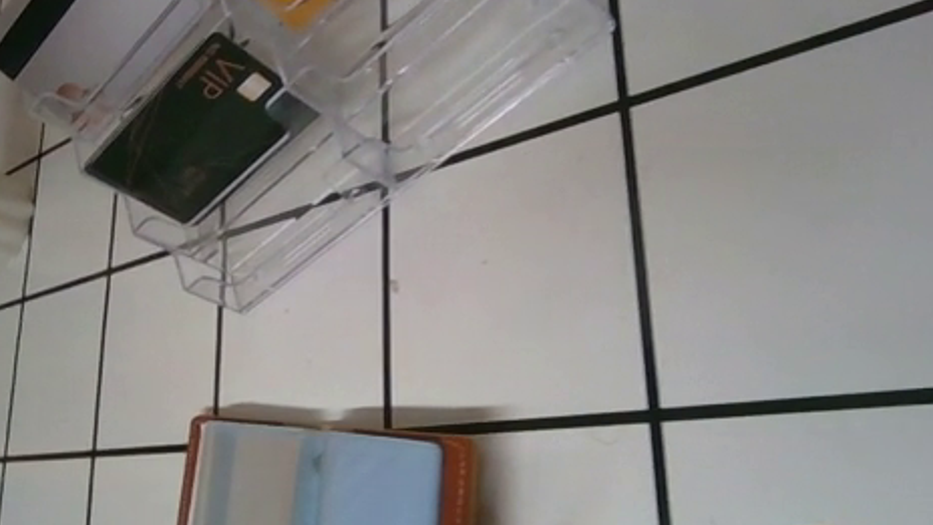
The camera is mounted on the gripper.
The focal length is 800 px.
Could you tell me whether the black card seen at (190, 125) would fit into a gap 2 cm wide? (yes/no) No.
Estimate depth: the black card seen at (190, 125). 31.1 cm.
